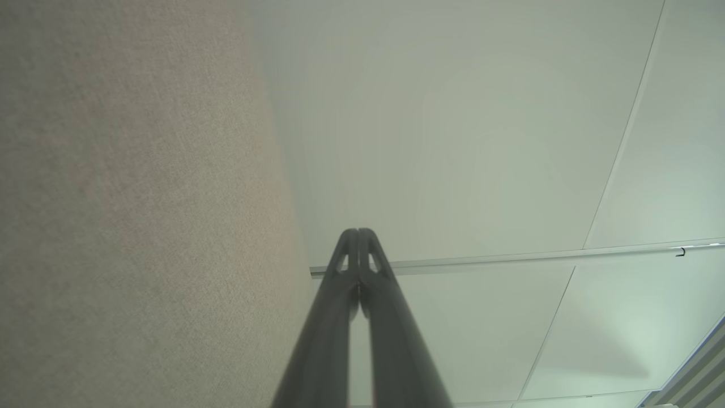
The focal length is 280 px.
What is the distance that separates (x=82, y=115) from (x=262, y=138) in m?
0.235

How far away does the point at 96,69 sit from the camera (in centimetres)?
14.2

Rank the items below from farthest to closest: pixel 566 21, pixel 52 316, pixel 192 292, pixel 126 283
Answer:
pixel 566 21 → pixel 192 292 → pixel 126 283 → pixel 52 316

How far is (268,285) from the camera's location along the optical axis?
341 mm

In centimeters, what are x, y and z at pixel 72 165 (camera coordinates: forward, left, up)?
(13.0, 14.1, 2.5)

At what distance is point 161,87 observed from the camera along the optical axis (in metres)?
0.188

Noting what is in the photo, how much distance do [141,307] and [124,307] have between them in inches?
0.43

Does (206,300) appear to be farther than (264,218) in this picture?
No

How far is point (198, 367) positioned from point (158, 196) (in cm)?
13.5

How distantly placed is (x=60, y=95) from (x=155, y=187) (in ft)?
0.222

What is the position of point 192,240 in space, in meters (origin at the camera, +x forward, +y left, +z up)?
(0.211, 0.130, -0.018)

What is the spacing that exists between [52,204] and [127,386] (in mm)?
112

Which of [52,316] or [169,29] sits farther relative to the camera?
[169,29]

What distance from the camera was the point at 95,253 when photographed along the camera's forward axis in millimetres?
140

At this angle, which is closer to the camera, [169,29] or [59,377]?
[59,377]

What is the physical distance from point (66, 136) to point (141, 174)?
0.144 feet

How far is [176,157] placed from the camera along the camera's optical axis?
0.654 feet

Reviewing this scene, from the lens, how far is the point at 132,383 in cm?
15.9

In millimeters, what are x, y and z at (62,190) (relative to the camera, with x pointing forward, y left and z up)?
(125, 142, 12)

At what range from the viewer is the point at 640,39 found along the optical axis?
1.760 feet

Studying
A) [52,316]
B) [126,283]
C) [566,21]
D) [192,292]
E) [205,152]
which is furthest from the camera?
[566,21]

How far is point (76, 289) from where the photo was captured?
0.429ft

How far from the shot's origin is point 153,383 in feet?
0.568
